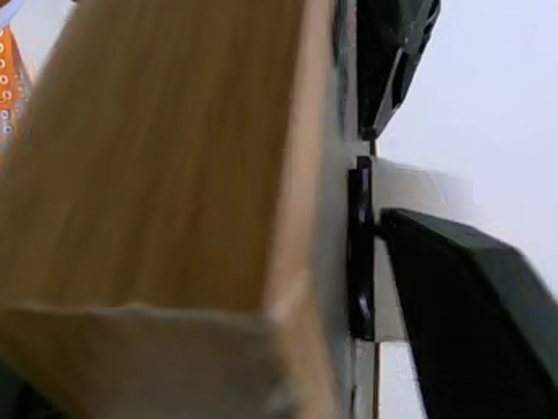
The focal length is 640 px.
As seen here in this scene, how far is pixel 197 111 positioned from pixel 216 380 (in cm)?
2.4

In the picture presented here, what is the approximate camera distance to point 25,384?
0.208ft

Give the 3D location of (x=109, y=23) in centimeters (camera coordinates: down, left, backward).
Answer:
(-1.9, 1.7, -6.1)

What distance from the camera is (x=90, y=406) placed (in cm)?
6.3

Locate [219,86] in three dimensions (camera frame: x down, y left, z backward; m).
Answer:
(-0.011, 0.005, -0.054)

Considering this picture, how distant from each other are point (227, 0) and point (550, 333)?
0.046 meters

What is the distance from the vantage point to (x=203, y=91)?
54 millimetres

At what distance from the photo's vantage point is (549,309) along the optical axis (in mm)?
72

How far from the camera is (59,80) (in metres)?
0.061

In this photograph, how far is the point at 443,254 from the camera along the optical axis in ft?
0.274

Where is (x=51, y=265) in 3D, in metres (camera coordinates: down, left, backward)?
(0.005, 0.019, -0.052)

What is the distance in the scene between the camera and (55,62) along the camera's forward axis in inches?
2.32

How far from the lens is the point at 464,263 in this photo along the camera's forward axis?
79mm

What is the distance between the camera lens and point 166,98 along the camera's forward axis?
54mm
